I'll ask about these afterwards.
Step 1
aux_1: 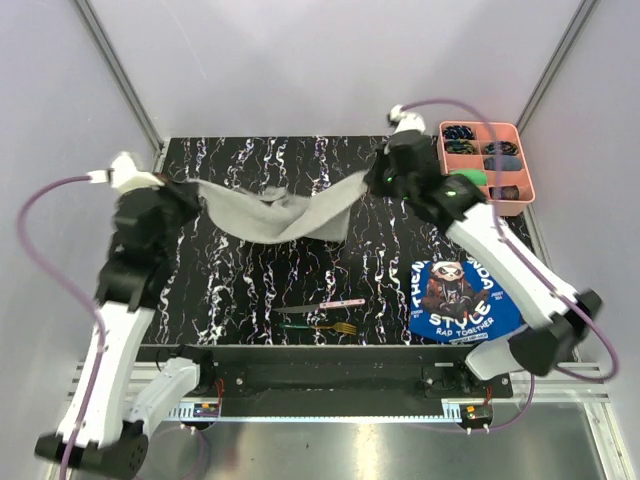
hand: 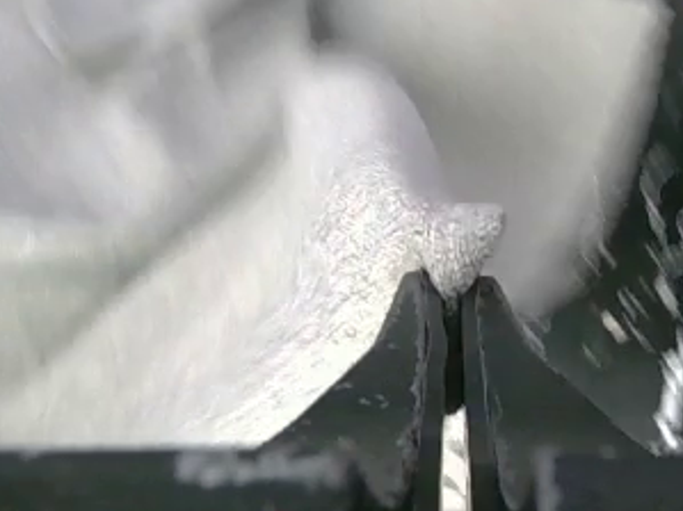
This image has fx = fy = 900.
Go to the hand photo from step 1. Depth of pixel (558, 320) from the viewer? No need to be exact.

~44 centimeters

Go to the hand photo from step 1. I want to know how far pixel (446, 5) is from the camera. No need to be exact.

~47 centimeters

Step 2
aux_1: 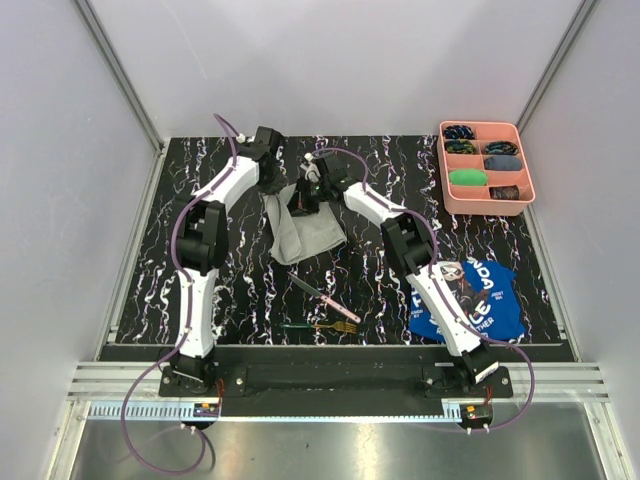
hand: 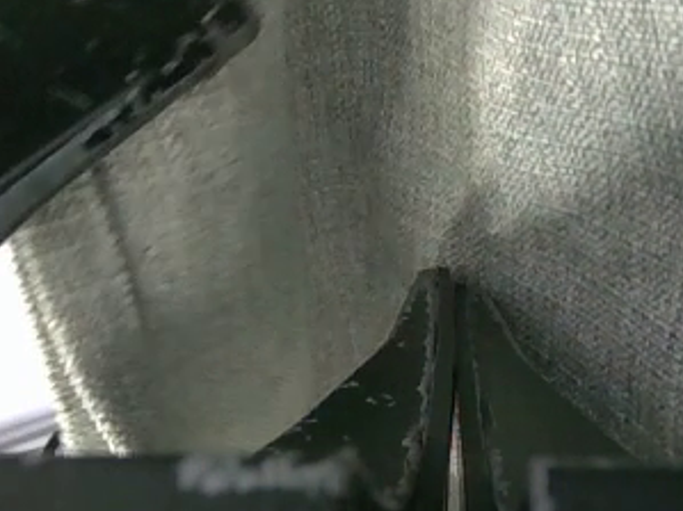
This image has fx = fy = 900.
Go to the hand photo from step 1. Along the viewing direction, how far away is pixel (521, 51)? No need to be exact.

~45 centimeters

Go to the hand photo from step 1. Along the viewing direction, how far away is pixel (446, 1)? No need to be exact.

~47 centimeters

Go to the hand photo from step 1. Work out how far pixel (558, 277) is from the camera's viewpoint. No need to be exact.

~44 centimeters

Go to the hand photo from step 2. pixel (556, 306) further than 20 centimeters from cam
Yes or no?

no

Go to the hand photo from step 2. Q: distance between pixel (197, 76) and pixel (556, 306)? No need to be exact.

~5 centimeters

